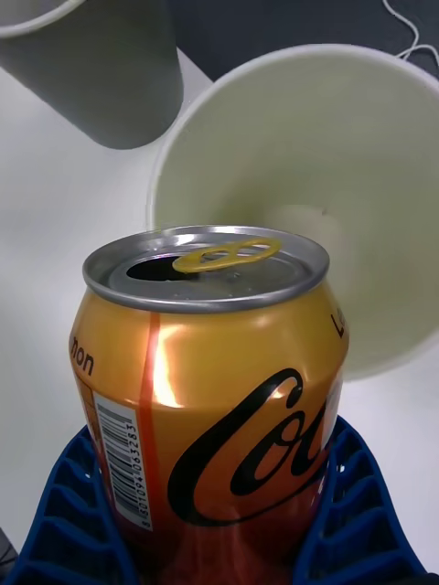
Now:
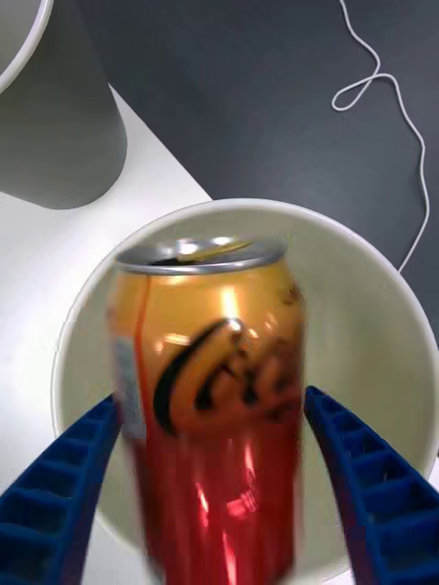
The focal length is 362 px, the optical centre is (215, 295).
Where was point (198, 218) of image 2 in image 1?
[268, 66]
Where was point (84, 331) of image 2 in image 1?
[172, 172]
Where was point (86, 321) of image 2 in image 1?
[174, 161]
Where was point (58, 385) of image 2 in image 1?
[152, 208]
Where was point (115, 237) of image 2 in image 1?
hidden
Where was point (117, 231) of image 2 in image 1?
hidden
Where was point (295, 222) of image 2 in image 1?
[355, 64]
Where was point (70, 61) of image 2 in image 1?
out of view
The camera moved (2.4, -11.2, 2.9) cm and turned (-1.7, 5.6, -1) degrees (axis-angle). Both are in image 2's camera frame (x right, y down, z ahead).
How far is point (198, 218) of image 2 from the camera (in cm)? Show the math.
Same point in image 1: (268, 66)
Lens distortion: small
Without the rotation = (268, 66) rotated by (1.7, -5.6, 1) degrees = (237, 54)
Parallax in y = 54 − 218 = -164 px
Pixels from centre = 54 − 295 = -241 px
Depth = (focal length × move down − pixels from centre × move ahead) ÷ parallax = (362 × (-11.2) − (-241) × 2.9) ÷ (-164) = (-4054.4 − (-698.9)) ÷ (-164) = -3355.5 ÷ (-164) = 20.5 cm
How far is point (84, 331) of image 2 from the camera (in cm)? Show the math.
Same point in image 1: (172, 172)
Lens distortion: small
Without the rotation = (172, 172) rotated by (1.7, -5.6, 1) degrees = (137, 157)
Parallax in y = 157 − 331 = -174 px
Pixels from centre = 157 − 295 = -138 px
Depth = (focal length × move down − pixels from centre × move ahead) ÷ parallax = (362 × (-11.2) − (-138) × 2.9) ÷ (-174) = (-4054.4 − (-400.2)) ÷ (-174) = -3654.2 ÷ (-174) = 21.0 cm
